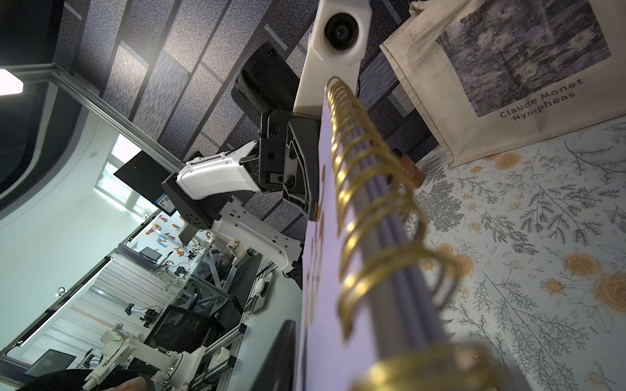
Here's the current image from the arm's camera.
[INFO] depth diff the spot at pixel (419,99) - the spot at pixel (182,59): -141 mm.
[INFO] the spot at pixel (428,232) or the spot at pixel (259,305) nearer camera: The spot at pixel (428,232).
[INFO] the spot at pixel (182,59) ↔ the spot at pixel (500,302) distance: 847 mm.
